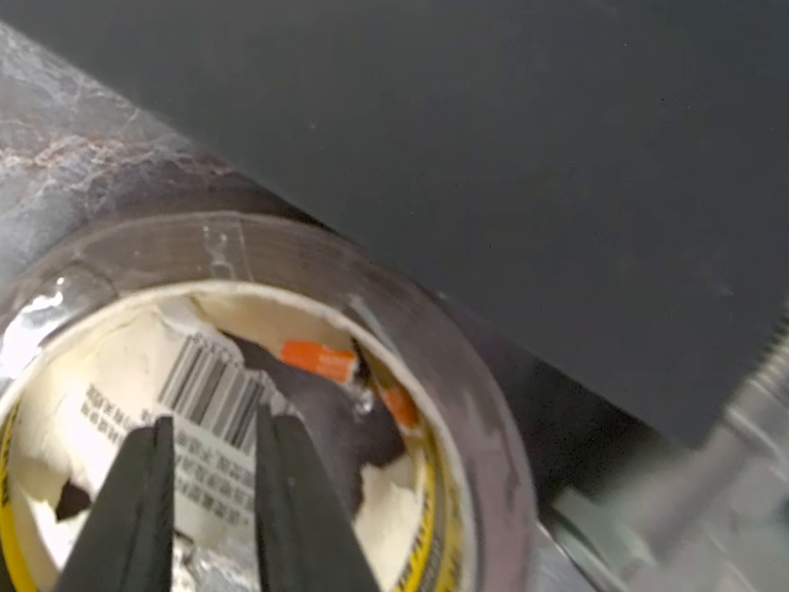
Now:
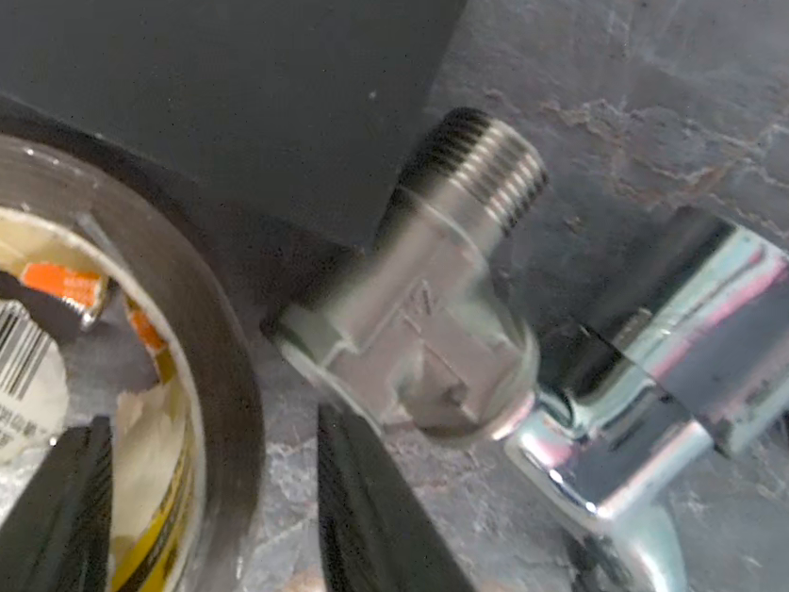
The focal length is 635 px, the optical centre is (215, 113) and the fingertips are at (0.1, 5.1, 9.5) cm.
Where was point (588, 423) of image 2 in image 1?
out of view
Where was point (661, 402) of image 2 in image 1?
out of view
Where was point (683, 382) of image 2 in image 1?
out of view
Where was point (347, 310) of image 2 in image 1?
[640, 510]
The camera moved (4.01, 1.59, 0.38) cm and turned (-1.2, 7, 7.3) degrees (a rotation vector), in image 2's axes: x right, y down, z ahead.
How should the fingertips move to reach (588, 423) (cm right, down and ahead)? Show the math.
Same point in image 1: out of view, so can't triangulate
Estimated depth ≈ 10.8 cm
Right of the camera ≈ 6.4 cm
Down from the camera ≈ 4.9 cm
From the fingertips = (right, down, depth) - fingertips = (6.4, 4.9, 10.8) - (0.1, 5.1, 9.5) = (6.3, -0.2, 1.3) cm
Would closing now pinch that exact spot? no
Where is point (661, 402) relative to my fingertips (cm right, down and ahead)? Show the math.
Same point in image 1: out of view, so can't triangulate
Estimated depth ≈ 10.6 cm
Right of the camera ≈ 7.5 cm
Down from the camera ≈ 4.5 cm
From the fingertips = (right, down, depth) - fingertips = (7.5, 4.5, 10.6) - (0.1, 5.1, 9.5) = (7.4, -0.6, 1.1) cm
Would closing now pinch that exact spot? no
